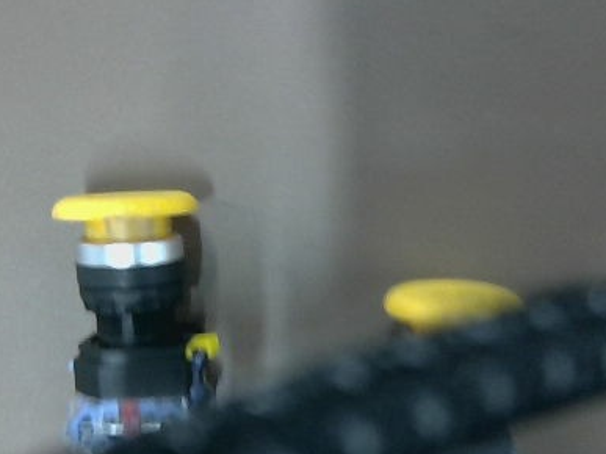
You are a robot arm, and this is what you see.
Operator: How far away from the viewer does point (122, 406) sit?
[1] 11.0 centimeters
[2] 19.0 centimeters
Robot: 2
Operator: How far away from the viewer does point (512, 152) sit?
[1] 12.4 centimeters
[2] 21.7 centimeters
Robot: 2
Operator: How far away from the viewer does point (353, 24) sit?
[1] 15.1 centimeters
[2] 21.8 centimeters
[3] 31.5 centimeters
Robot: 2
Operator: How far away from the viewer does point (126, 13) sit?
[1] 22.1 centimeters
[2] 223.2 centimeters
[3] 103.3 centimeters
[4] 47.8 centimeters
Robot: 1
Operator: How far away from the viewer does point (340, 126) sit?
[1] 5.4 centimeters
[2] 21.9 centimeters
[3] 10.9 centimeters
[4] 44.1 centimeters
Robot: 2
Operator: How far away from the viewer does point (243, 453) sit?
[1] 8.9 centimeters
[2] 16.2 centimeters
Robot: 2
